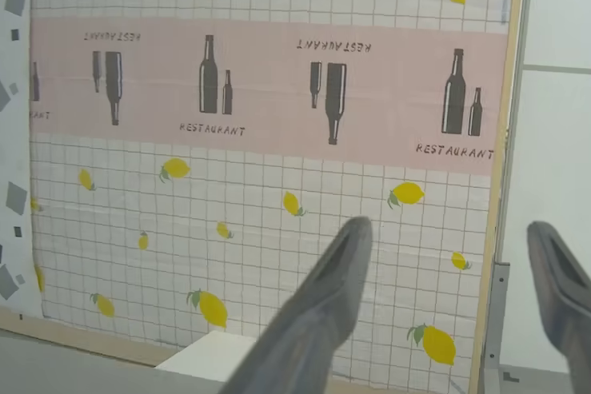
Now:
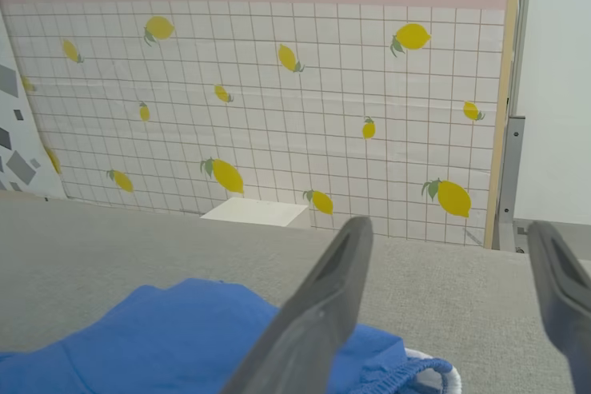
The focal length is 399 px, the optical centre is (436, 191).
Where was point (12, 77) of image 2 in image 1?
[22, 196]
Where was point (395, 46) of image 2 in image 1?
[392, 200]
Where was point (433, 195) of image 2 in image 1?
[418, 340]
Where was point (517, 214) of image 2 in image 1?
[502, 360]
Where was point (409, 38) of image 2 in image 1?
[405, 194]
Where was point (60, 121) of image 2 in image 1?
[57, 241]
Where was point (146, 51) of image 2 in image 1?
[159, 187]
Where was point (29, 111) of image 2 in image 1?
[30, 229]
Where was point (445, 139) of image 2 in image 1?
[433, 286]
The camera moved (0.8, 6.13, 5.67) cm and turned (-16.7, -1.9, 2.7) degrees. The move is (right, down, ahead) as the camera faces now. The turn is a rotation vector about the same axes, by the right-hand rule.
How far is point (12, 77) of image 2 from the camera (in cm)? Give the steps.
Match in image 1: (22, 196)
Lens distortion: too large to triangulate
Depth by eye ≈ 98.9 cm
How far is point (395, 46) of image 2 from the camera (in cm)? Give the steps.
Match in image 1: (392, 200)
Lens distortion: small
Without the rotation = (392, 200) rotated by (16.7, 1.9, -2.7) degrees = (402, 83)
Parallax in y = 83 - 46 = 37 px
Pixels from centre = 83 - 191 = -108 px
Depth = (focal length × move down - pixels from centre × move ahead) / parallax = (399 × 6.13 - (-108) × 5.67) / 37 = (2445.87 - (-612.36)) / 37 = 3058.23 / 37 = 82.7 cm
